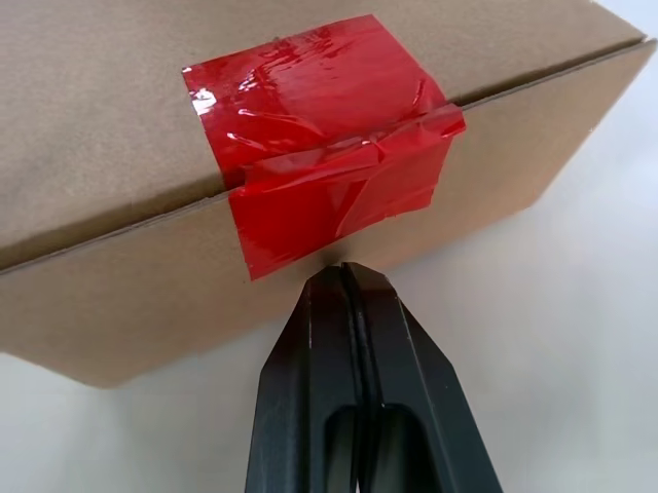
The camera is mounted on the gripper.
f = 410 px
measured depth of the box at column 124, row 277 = 0.067 m
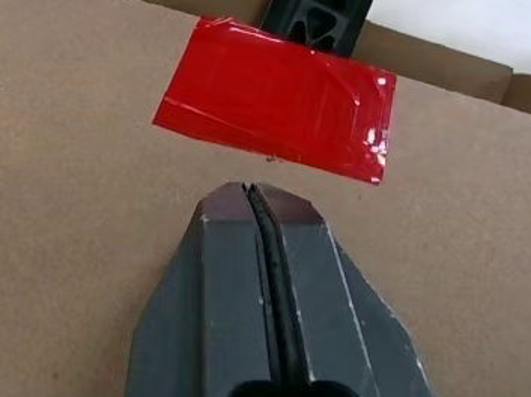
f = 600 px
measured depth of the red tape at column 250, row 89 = 0.120 m
